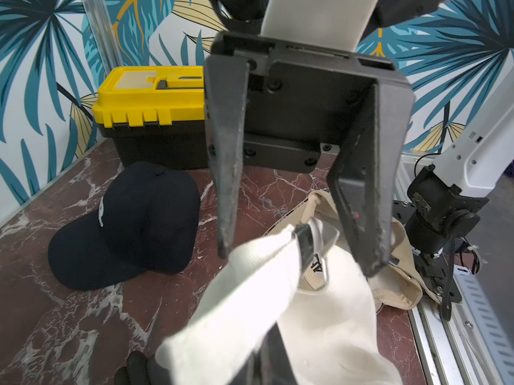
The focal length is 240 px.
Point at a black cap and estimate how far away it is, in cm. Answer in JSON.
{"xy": [137, 225], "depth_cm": 34.1}
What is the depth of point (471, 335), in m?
0.337
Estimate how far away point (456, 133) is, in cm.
62.6
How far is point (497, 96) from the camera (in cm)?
27.9
